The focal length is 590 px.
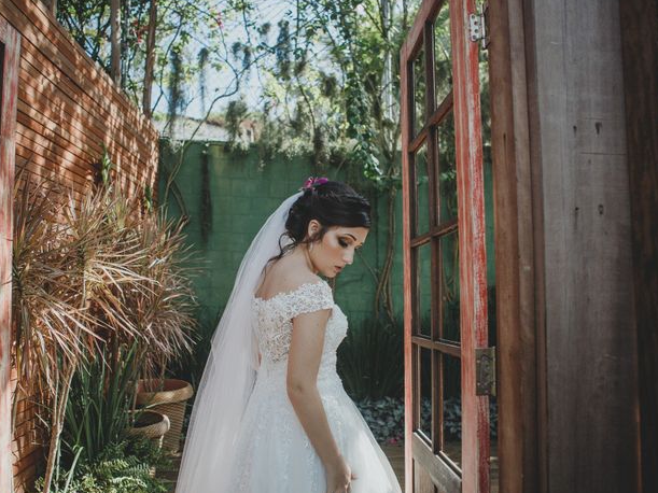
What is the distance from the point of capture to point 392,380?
548cm

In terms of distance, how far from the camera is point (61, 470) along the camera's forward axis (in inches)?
132

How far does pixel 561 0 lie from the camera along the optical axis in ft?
4.86

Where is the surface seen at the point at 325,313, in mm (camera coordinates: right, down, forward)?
(-9, 196, 1721)

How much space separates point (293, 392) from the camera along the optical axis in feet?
5.44

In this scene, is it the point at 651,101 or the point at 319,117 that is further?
the point at 319,117

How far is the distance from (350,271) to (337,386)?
158 inches

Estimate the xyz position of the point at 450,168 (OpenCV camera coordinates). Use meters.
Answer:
(1.28, -0.82, 6.21)

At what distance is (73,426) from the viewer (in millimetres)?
3324

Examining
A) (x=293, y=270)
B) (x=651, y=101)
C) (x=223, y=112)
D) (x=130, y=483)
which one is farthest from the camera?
(x=223, y=112)

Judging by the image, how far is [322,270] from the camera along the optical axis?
76.4 inches

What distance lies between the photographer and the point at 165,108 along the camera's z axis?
6.43m

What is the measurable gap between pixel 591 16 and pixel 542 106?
0.27 m

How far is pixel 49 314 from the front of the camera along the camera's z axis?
269 centimetres

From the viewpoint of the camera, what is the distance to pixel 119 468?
10.5ft

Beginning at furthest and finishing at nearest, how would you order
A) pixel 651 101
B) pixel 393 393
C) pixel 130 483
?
1. pixel 393 393
2. pixel 130 483
3. pixel 651 101

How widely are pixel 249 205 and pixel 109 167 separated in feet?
5.71

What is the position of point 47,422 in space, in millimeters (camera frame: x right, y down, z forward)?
(-1608, 1008, 3371)

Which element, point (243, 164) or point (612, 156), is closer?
point (612, 156)

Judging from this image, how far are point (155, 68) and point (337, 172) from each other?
2584 millimetres

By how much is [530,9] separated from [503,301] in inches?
29.1

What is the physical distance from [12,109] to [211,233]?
3924 millimetres
